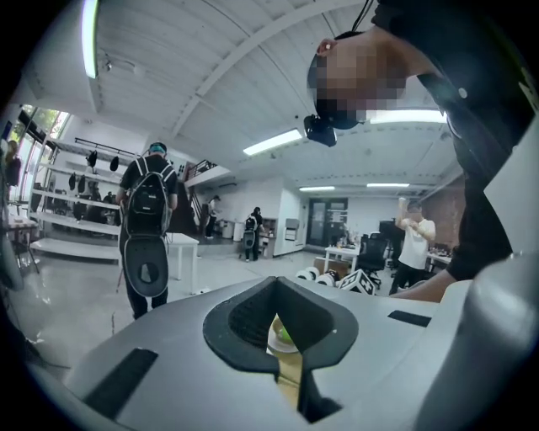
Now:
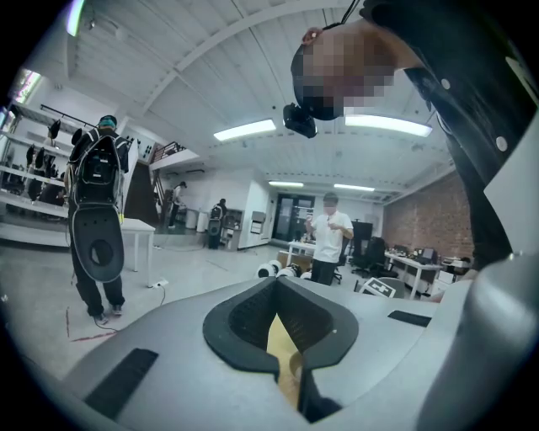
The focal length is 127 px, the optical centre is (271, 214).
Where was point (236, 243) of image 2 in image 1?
[271, 251]
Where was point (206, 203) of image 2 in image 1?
[241, 213]
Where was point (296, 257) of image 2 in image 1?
[333, 262]
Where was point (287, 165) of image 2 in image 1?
[316, 170]
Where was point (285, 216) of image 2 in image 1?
[318, 221]
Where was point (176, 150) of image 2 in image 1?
[208, 167]
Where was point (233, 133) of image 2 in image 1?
[261, 147]
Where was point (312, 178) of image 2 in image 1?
[342, 180]
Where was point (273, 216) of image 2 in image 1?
[306, 222]
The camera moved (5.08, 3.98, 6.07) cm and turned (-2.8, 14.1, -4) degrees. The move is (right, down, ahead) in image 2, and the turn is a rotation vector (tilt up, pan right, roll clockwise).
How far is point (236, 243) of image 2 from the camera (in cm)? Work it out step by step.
Match in image 1: (271, 251)
Lens distortion: small
With the camera's turn undone = (271, 251) rotated by (2.8, -14.1, 4) degrees = (237, 244)
Parallax in x = 237 - 236 = 1 px, too small to triangulate
Depth: about 369.9 cm
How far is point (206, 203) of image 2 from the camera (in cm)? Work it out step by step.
Match in image 1: (241, 213)
Lens distortion: small
With the camera's turn undone = (241, 213) rotated by (2.8, -14.1, 4) degrees = (206, 203)
Parallax in x = 206 - 206 = 0 px, too small to triangulate
Depth: about 444.5 cm
